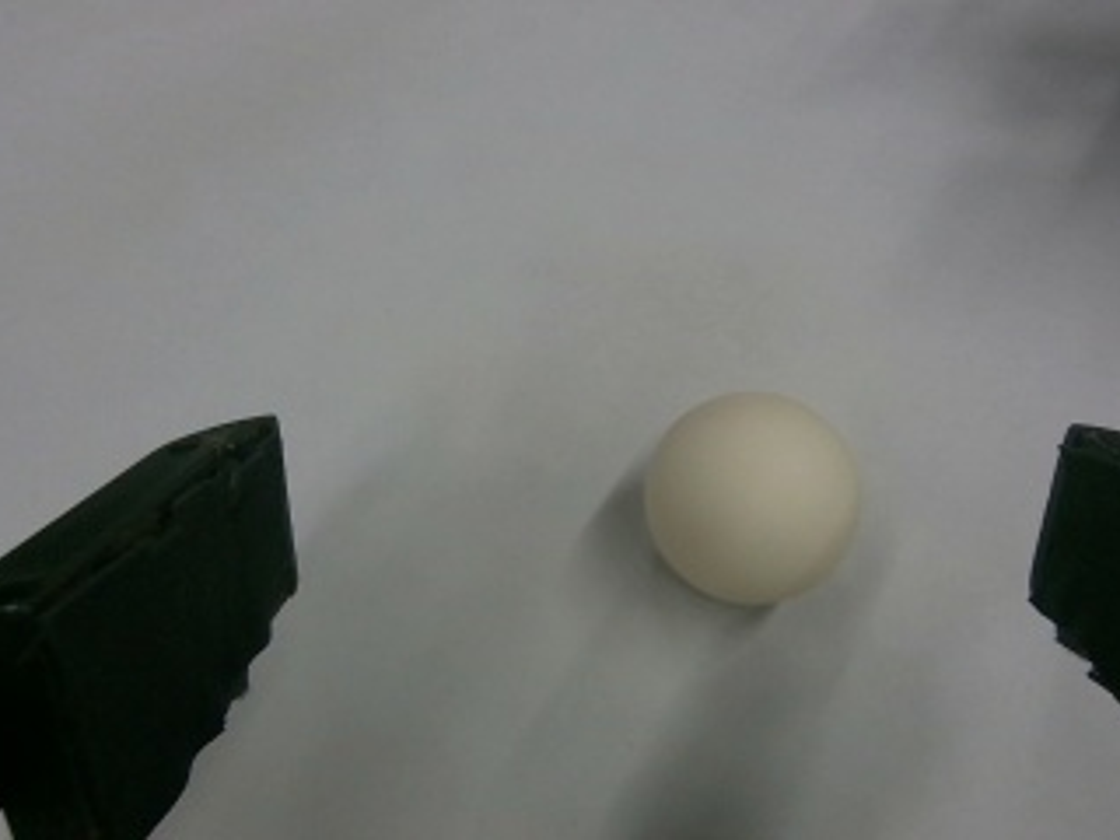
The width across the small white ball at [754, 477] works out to 37 mm.
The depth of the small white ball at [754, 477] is 129 mm.
